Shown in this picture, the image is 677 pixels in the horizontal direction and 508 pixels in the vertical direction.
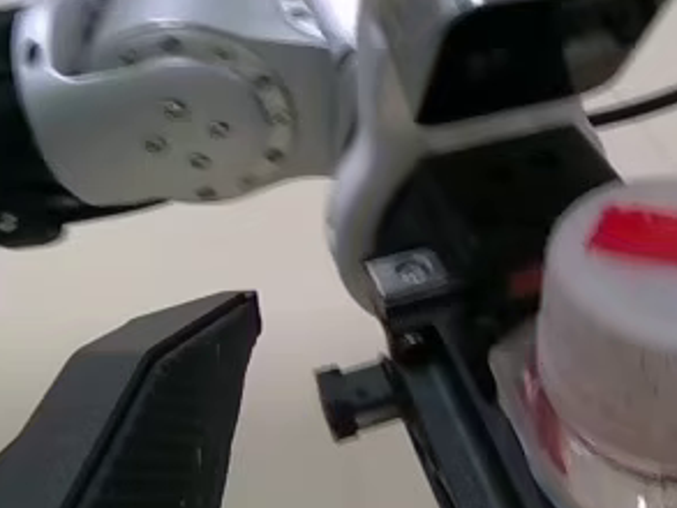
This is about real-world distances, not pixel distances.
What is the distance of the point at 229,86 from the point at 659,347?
5.88 inches

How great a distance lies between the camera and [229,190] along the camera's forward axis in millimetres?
249

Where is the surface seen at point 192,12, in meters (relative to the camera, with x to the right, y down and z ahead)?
(-0.033, -0.056, 0.219)

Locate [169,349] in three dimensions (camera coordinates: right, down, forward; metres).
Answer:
(-0.015, 0.009, 0.085)

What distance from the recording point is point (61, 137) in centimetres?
24.0

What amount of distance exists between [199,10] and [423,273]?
0.10 meters

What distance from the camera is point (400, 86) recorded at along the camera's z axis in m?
0.15

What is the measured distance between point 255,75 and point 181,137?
0.088ft

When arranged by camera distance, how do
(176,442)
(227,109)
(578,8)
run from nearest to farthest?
1. (176,442)
2. (578,8)
3. (227,109)

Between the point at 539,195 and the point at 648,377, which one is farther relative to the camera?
the point at 539,195

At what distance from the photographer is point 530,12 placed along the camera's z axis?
0.428 ft

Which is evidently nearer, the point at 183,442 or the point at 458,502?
the point at 183,442

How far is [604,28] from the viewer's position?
14.2cm

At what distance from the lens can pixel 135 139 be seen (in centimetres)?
23.9

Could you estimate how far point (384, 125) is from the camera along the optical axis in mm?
170

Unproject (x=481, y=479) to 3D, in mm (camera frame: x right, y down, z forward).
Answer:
(22, 35, 139)

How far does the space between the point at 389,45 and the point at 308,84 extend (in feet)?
0.27

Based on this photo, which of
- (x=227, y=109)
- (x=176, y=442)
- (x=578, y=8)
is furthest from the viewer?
(x=227, y=109)

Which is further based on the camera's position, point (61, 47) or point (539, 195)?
point (61, 47)

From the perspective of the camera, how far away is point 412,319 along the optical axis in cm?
16.1

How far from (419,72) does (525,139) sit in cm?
4.3

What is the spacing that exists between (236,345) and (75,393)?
2.4cm

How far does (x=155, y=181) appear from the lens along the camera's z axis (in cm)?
24.9
